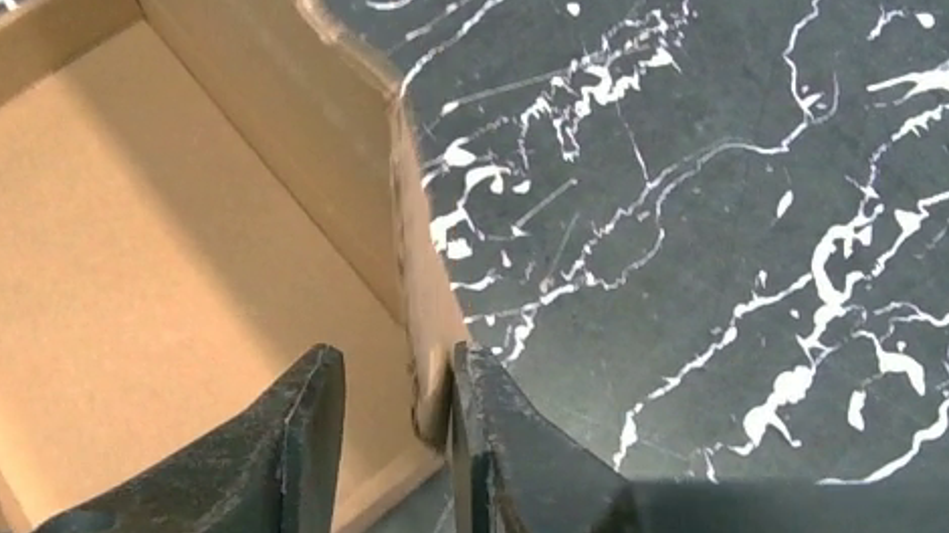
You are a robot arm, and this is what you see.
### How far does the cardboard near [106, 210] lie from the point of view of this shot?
29.0 cm

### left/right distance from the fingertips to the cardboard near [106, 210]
10.1 cm to the left

